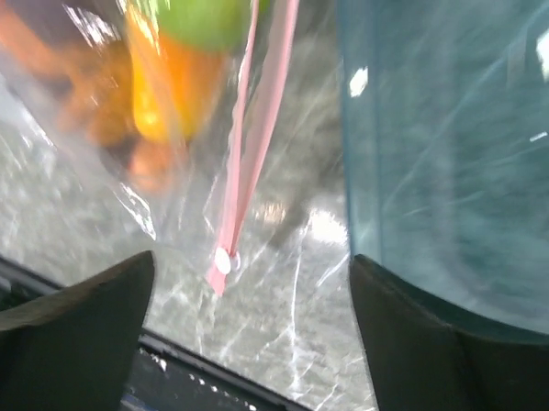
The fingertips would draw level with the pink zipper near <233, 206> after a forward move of 4.9 centimeters.
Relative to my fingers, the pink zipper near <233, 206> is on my left.
